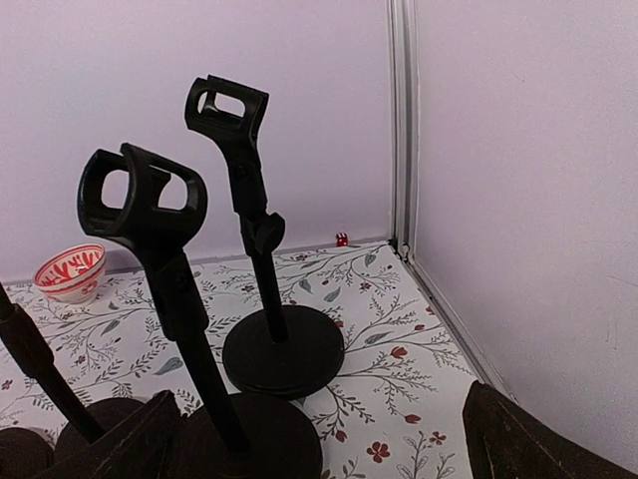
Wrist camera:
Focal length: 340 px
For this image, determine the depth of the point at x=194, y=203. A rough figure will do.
Roughly 14 centimeters.
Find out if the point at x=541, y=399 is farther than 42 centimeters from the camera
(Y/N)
N.
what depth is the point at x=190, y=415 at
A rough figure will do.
Roughly 23 centimeters.
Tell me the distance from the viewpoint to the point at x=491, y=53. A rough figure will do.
Roughly 25 centimeters.
